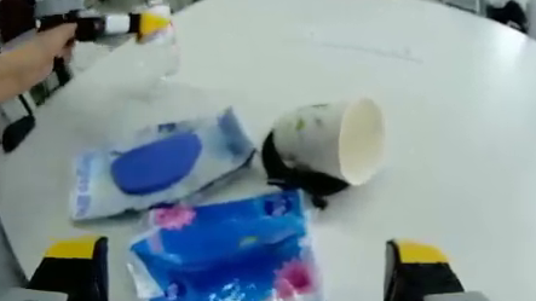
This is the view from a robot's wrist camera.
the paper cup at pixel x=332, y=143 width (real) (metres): 0.053
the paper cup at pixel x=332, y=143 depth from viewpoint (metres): 0.172
